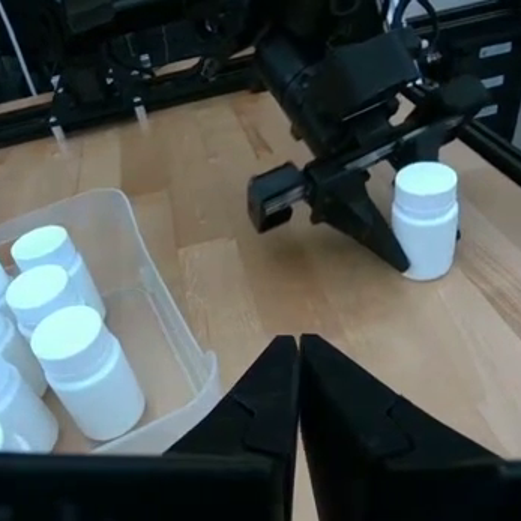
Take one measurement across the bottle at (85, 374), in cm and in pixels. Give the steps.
Physical size ≈ 3.7 cm
Edges: (54, 390), (123, 356)
Size in pixels = √((123 − 54)² + (390 − 356)²) = 77 px
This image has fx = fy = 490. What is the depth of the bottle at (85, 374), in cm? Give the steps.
Depth = focal length × physical size / size in pixels = 490 × 3.7 / 77 = 23.5 cm
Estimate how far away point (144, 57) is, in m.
0.706
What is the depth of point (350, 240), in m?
0.374
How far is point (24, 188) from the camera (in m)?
0.527
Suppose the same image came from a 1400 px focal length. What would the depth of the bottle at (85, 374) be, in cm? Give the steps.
Depth = focal length × physical size / size in pixels = 1400 × 3.7 / 77 = 67.3 cm
